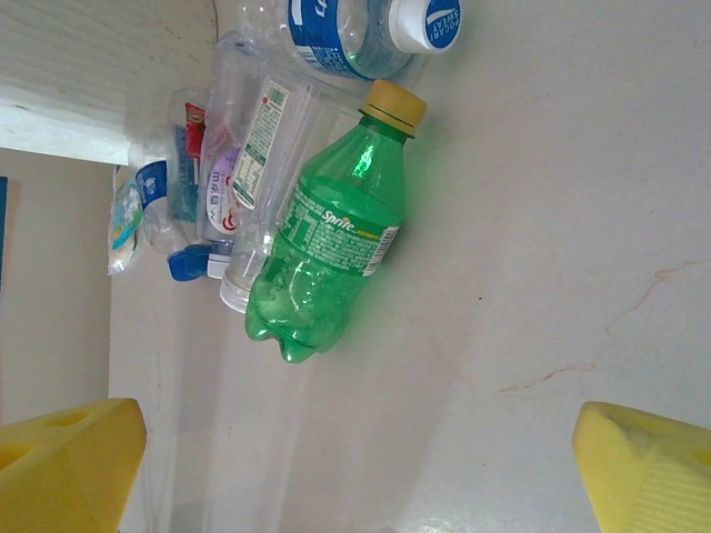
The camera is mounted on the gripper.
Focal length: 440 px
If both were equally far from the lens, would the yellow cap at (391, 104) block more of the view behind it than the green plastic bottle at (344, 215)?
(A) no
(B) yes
A
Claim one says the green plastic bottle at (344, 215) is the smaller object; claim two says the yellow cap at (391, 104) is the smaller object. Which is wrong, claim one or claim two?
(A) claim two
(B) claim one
B
